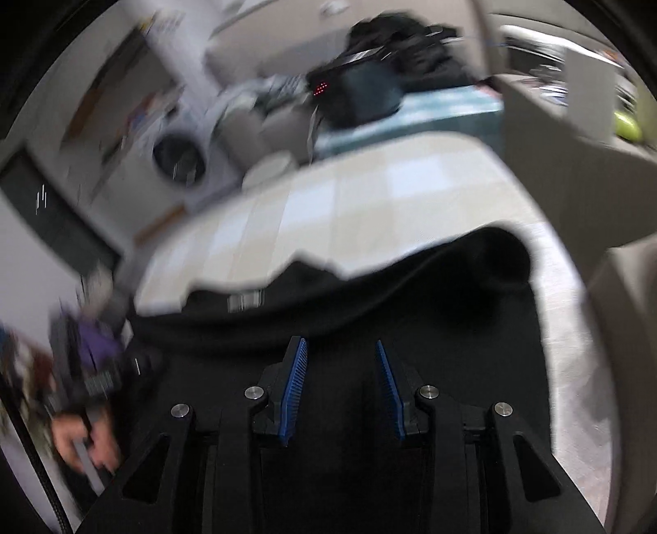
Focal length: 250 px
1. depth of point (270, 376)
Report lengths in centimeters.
9.0 cm
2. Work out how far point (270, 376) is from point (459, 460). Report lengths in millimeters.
72 mm
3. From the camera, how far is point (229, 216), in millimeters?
449 mm
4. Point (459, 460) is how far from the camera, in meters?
0.048 m
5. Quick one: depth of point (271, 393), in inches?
3.2 in
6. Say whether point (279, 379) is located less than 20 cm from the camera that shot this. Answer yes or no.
yes
